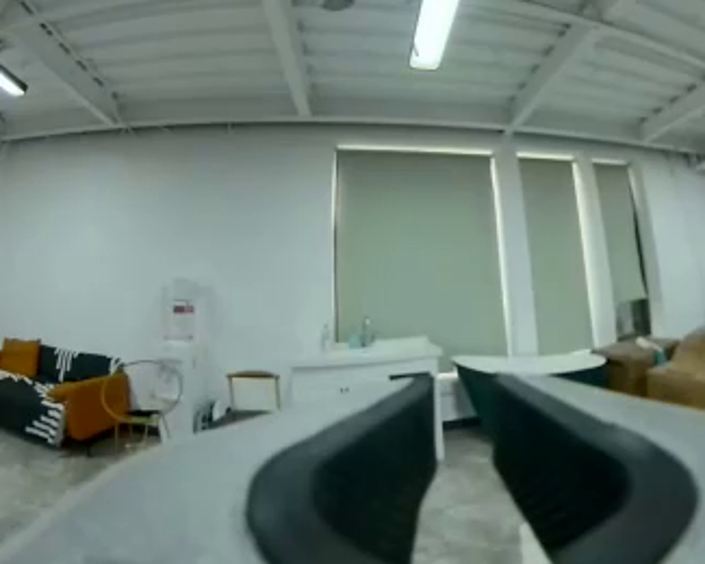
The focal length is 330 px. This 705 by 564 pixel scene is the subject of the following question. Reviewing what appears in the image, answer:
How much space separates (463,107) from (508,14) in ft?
3.484

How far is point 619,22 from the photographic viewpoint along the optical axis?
1204 mm

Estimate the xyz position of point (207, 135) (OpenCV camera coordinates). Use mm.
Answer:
(-1357, -1233, 2782)

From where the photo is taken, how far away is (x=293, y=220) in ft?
8.987

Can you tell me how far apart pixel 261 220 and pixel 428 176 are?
148.7 centimetres

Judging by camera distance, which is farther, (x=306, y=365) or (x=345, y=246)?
(x=345, y=246)

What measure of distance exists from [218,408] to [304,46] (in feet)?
8.549

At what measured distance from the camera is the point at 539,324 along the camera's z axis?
8.789ft

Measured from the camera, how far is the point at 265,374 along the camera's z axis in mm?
2308

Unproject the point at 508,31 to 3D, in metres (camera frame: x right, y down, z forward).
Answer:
(0.927, -1.613, 1.546)

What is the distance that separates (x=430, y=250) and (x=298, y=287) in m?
1.133

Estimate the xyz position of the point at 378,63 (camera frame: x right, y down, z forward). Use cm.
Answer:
(11.2, -155.5, 205.0)

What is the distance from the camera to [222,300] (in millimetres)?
2707

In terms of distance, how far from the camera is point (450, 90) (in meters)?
2.298

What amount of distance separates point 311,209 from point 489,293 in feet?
5.575

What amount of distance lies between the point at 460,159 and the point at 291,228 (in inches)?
64.79

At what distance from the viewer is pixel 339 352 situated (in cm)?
242.0

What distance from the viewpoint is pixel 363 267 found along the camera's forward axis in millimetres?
2750

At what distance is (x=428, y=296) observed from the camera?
107.67 inches

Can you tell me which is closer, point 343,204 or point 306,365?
point 306,365

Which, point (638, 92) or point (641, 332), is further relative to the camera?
point (641, 332)
